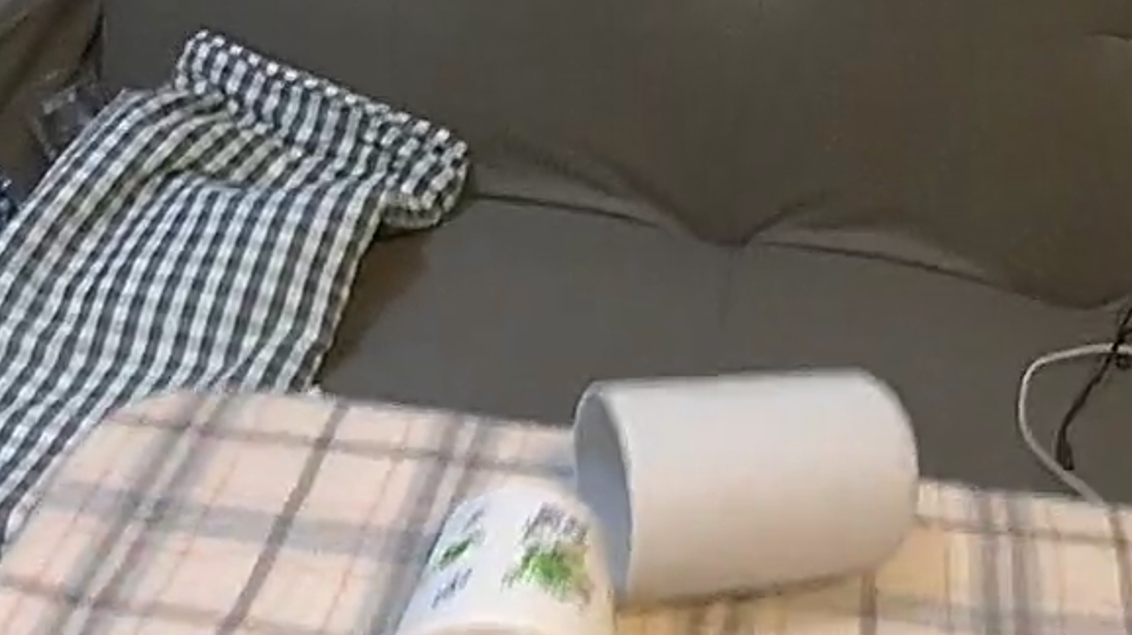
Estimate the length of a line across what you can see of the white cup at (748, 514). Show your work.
Actual size ≈ 6.8 cm
Opposite edges: (740, 375), (753, 590)
Apparent size = √((753 - 740)² + (590 - 375)²) = 215 px
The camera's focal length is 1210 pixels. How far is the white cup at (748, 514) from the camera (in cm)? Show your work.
Depth = focal length · actual size / apparent size = 1210 · 6.8 / 215 = 38.3 cm
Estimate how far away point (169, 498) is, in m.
0.42
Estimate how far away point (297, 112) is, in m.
0.96
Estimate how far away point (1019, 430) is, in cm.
78.8
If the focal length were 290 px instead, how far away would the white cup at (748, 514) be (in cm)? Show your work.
Depth = focal length · actual size / apparent size = 290 · 6.8 / 215 = 9.2 cm
